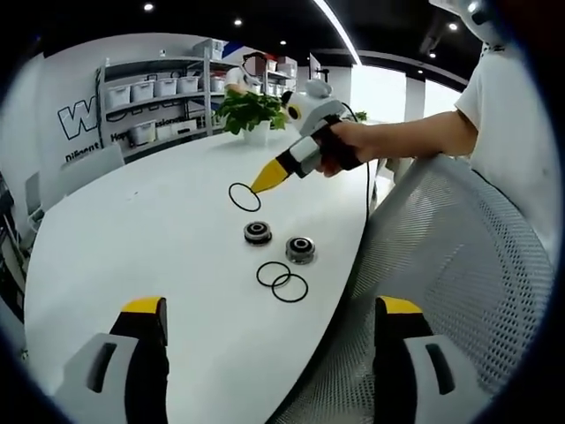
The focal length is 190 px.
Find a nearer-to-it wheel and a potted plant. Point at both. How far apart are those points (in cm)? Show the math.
Nearer-to-it wheel: at (258, 232), depth: about 28.1 cm
Potted plant: at (250, 110), depth: about 77.8 cm
Offset in the image plane: about 53.8 cm
Depth offset = 77.8 - 28.1 = 49.7 cm
Distance = sqrt(offset in the image plane^2 + depth offset^2) = sqrt(53.8^2 + 49.7^2) = 73.2 cm
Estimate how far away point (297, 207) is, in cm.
38.4
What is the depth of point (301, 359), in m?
0.143
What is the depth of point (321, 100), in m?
0.215
